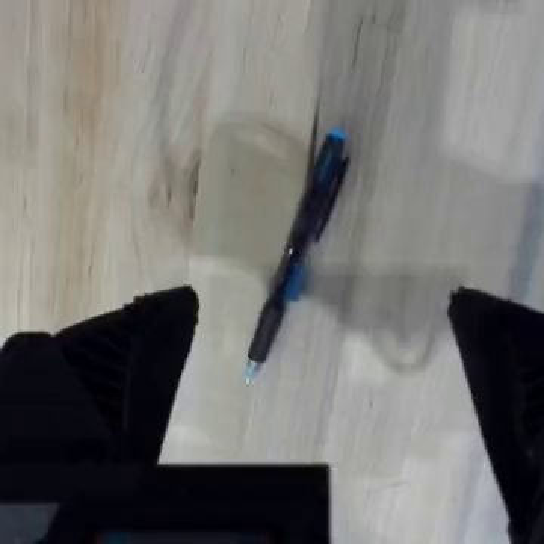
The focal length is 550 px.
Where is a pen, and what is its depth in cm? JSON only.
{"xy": [330, 168], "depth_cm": 27.5}
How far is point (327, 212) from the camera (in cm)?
28.3
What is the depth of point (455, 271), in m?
0.287
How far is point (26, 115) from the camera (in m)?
0.296
